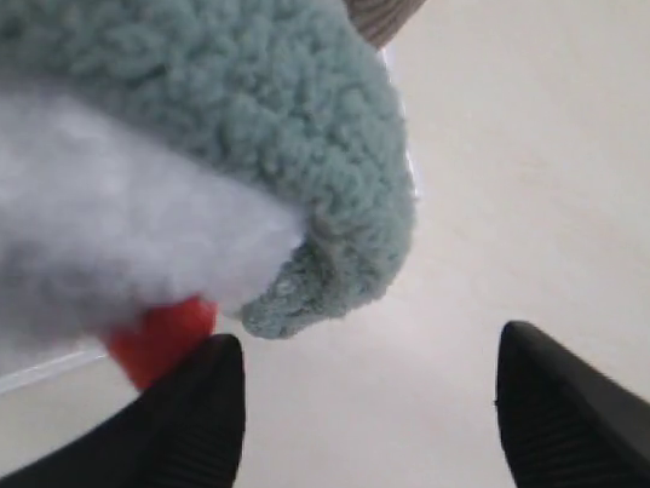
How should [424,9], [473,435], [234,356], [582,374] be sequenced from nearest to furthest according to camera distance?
[582,374]
[234,356]
[424,9]
[473,435]

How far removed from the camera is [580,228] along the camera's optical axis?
1.145 feet

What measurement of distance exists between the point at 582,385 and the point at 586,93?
0.295m

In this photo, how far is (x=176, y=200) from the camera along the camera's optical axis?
9.8cm

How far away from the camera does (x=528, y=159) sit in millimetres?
330

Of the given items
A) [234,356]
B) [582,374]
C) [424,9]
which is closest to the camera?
[582,374]

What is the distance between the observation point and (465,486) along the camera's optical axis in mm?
343

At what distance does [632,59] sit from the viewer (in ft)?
1.140

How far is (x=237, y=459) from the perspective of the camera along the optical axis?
11.4 centimetres

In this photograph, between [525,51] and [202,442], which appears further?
[525,51]

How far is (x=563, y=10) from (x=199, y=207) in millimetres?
299

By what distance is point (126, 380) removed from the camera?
0.884 feet

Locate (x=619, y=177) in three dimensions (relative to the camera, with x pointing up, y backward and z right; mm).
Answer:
(40, -355, 177)

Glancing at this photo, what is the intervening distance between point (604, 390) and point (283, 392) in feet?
0.739

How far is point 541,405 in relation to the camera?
0.310ft

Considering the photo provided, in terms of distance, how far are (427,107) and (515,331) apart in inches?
8.36

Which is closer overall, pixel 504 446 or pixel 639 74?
pixel 504 446

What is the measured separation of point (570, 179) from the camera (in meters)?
0.342

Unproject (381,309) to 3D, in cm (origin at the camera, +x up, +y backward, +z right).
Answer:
(-3.4, -31.0, 3.0)

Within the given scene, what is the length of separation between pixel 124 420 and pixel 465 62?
273mm

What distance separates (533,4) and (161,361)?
291 mm

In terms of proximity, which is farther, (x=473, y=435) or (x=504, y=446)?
(x=473, y=435)

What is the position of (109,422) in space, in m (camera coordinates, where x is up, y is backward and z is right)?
(-0.025, -0.085, -0.030)
